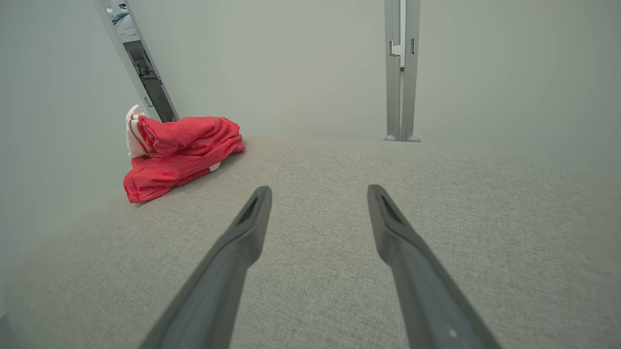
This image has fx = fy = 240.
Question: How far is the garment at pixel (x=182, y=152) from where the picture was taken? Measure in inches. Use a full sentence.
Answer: The garment at pixel (x=182, y=152) has a depth from the camera of 15.5 in.

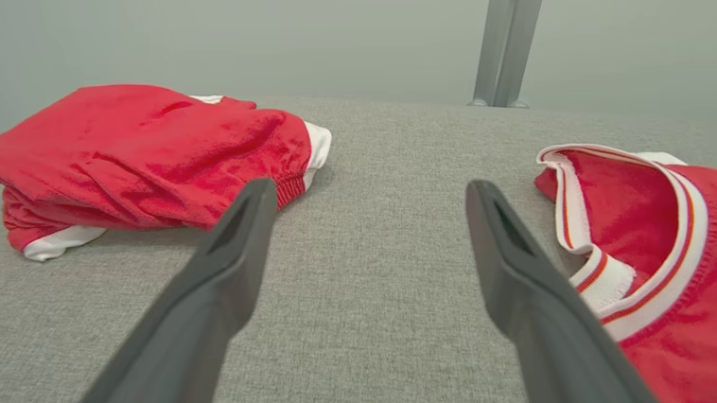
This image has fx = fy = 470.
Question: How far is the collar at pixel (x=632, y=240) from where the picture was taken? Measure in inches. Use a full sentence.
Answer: The collar at pixel (x=632, y=240) has a depth from the camera of 10.2 in.

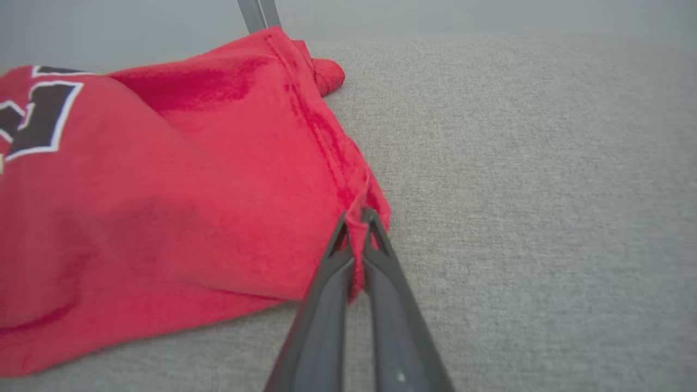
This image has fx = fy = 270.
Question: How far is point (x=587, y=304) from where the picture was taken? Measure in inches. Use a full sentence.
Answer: Point (x=587, y=304) has a depth from the camera of 4.3 in.

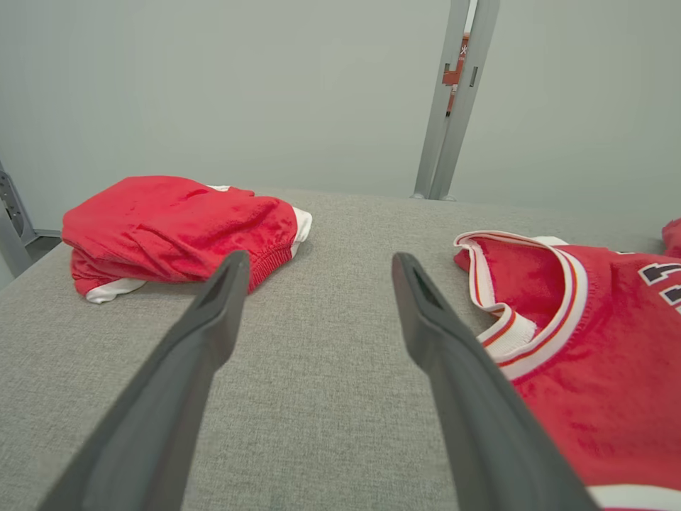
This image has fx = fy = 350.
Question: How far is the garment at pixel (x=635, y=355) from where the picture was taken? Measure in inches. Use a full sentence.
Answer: The garment at pixel (x=635, y=355) has a depth from the camera of 8.9 in.

